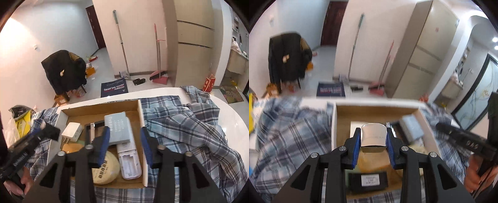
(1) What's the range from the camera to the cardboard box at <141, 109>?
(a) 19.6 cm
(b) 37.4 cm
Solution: (a) 19.6 cm
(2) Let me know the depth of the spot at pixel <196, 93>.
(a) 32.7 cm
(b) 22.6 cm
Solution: (b) 22.6 cm
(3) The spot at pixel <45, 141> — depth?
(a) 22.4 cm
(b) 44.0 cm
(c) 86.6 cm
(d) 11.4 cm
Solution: (a) 22.4 cm
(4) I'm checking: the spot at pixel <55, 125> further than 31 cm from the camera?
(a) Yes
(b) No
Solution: (b) No
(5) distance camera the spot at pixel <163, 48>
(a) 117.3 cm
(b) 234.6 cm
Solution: (a) 117.3 cm
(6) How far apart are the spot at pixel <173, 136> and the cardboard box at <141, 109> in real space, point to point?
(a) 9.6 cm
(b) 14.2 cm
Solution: (a) 9.6 cm
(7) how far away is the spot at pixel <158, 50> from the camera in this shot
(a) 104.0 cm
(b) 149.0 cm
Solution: (a) 104.0 cm
